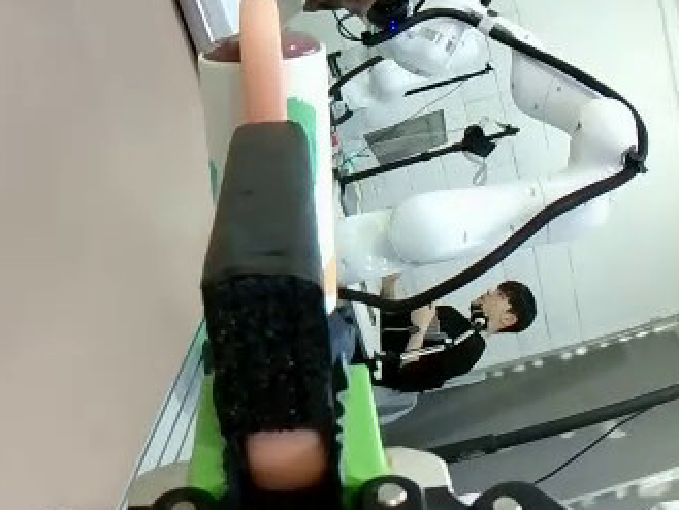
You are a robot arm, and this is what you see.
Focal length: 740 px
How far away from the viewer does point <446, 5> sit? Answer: Approximately 131.4 centimeters.
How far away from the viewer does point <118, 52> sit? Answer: Approximately 61.4 centimeters.
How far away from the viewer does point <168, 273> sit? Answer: Approximately 61.6 centimeters.
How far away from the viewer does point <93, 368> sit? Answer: Approximately 44.9 centimeters.
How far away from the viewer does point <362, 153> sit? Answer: Approximately 310.4 centimeters.
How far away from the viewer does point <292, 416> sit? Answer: Approximately 11.3 centimeters.
